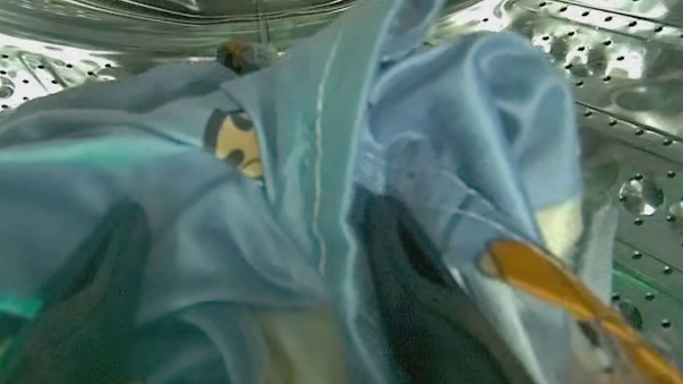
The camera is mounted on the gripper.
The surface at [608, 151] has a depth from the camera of 24 centimetres.
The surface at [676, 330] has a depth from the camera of 21 centimetres.
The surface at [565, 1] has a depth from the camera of 26 centimetres.
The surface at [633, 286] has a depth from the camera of 21 centimetres.
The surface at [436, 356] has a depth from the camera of 7 centimetres.
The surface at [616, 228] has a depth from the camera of 22 centimetres.
